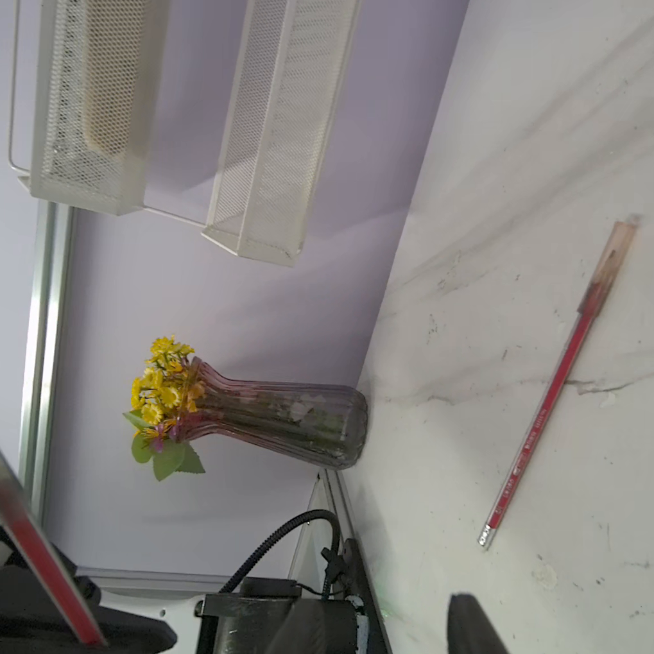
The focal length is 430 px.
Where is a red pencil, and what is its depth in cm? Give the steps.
Pixel: (625, 228)
Edges: (485, 549), (627, 222)
Span in pixels = √((627 − 485)² + (549 − 222)²) = 357 px
Physical span ≈ 19.8 cm
Distance from the camera = focal length × physical span ÷ span in pixels = 430 × 19.8 ÷ 357 = 23.8 cm
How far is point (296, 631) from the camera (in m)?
0.082
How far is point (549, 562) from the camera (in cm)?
23.3
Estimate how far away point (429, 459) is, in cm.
38.2
